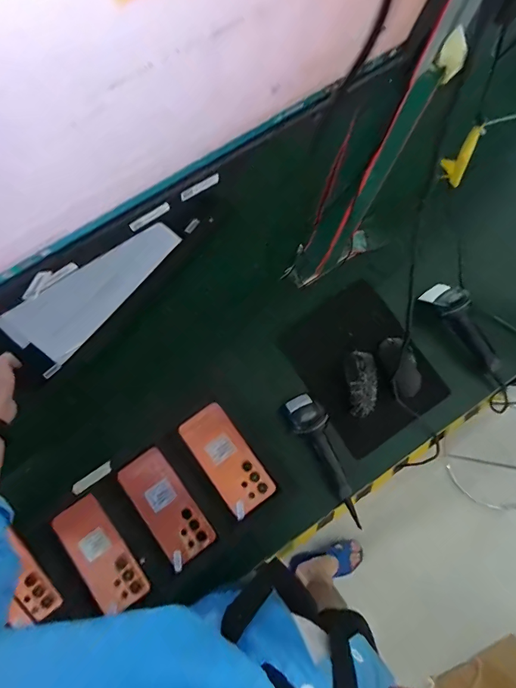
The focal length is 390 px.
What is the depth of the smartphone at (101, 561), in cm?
57.7
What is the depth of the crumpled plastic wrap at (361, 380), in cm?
66.5
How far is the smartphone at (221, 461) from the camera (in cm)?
60.9
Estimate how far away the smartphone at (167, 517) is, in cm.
59.4
